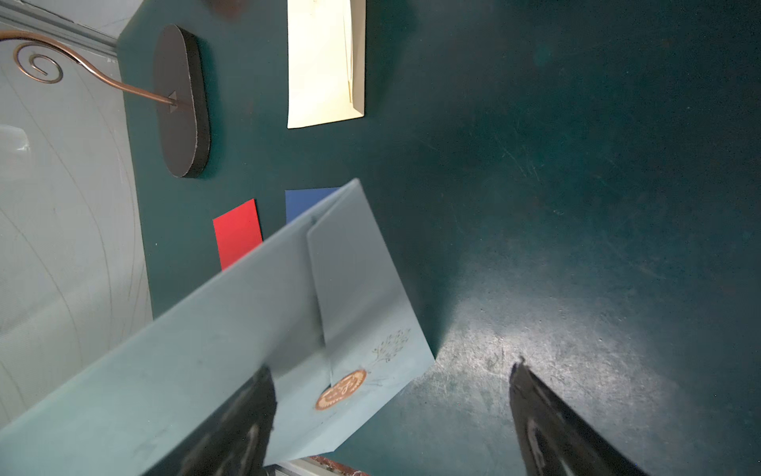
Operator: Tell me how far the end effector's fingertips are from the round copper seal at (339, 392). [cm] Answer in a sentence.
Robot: From the end effector fingertips to the round copper seal at (339, 392) it is 7.3 centimetres.
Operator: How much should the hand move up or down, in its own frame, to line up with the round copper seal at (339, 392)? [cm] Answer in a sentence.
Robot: The up/down offset of the round copper seal at (339, 392) from the tool axis, in the gripper frame, is 5.7 centimetres down.
